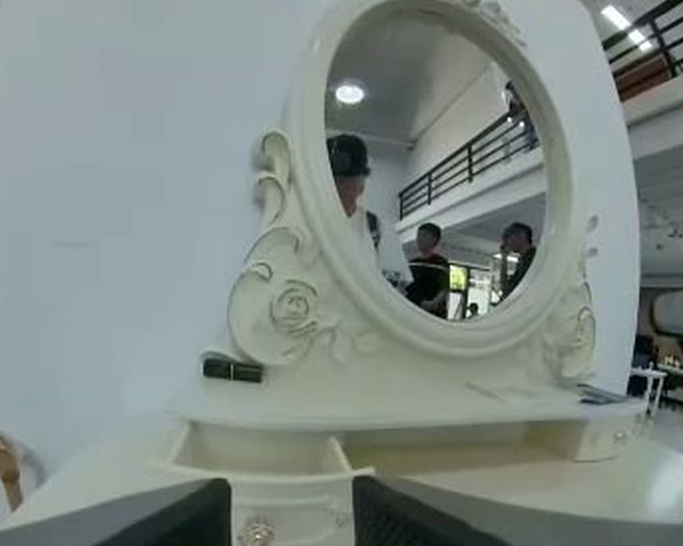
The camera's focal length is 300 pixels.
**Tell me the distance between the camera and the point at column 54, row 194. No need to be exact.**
13 inches

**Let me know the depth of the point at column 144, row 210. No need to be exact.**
14 inches

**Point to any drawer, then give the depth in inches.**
column 263, row 459, 10 inches

